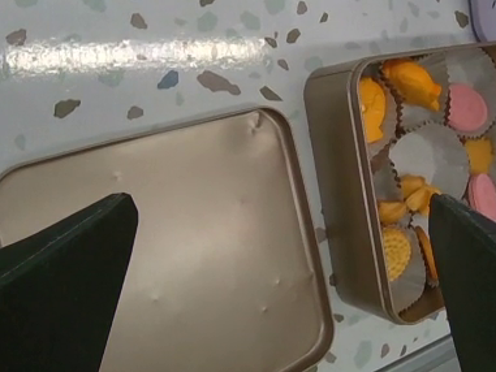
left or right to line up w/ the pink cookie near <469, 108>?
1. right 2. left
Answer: 1
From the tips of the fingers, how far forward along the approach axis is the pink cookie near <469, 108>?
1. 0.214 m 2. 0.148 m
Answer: 1
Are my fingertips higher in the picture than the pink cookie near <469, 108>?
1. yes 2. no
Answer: 2
